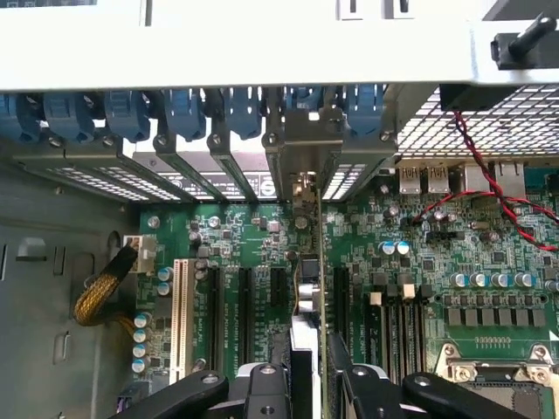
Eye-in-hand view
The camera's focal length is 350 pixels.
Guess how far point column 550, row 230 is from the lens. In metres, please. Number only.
0.223
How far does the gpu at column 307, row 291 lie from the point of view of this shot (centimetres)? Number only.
16.0
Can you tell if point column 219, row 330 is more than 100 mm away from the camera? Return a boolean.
True
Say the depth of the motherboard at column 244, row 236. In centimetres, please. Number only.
23.1
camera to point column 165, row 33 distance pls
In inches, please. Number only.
3.4
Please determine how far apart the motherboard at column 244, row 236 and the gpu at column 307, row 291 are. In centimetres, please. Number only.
8.2
